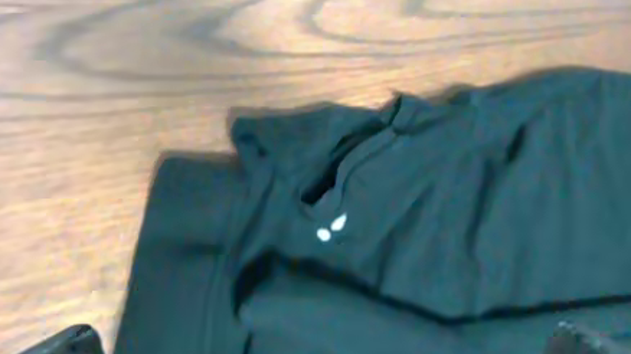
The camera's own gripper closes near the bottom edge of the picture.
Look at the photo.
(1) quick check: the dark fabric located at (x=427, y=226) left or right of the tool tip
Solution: right
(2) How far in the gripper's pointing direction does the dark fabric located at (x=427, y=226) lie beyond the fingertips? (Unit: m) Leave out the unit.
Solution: 0.256
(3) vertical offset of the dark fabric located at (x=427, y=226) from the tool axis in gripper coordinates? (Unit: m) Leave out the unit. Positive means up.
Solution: -0.129
